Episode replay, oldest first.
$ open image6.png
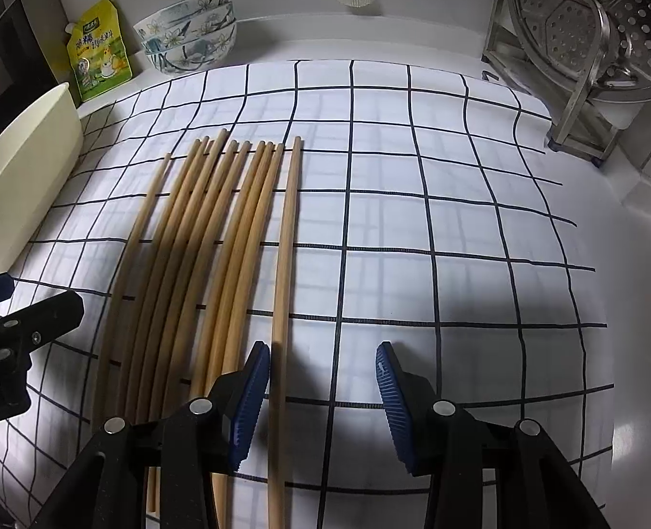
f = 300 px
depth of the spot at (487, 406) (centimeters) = 11.0
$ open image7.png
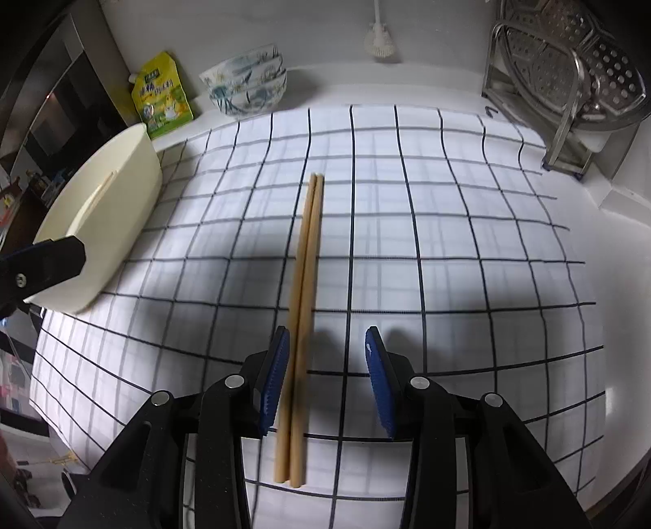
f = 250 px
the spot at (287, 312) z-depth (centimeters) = 16.1
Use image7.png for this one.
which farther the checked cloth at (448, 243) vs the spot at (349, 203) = spot at (349, 203)
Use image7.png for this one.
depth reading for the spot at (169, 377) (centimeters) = 14.8
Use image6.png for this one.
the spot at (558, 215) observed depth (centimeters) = 16.1
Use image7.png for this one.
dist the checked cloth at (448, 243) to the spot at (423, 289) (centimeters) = 4.3
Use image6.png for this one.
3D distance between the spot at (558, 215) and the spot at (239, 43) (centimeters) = 44.0
